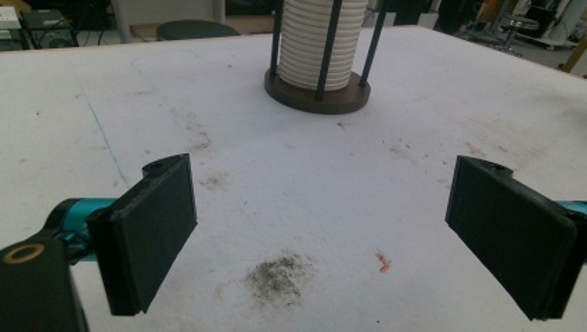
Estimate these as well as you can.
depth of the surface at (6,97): 23.1 cm
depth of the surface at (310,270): 14.4 cm
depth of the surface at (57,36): 123.0 cm
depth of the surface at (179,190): 8.9 cm
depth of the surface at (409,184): 20.6 cm
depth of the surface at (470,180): 9.2 cm
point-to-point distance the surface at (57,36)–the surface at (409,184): 156.9 cm
